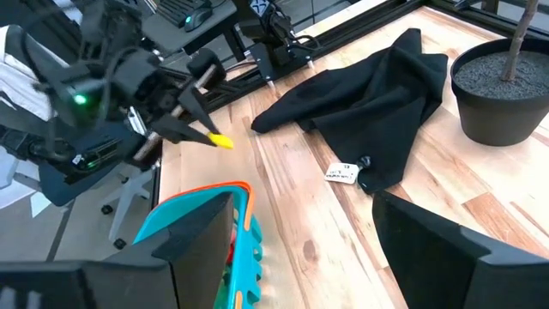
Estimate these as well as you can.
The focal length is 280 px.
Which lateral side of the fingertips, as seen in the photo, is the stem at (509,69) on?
right

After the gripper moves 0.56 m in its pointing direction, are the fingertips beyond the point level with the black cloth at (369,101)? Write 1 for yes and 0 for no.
1

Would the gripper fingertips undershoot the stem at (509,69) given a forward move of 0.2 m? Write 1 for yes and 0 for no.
1

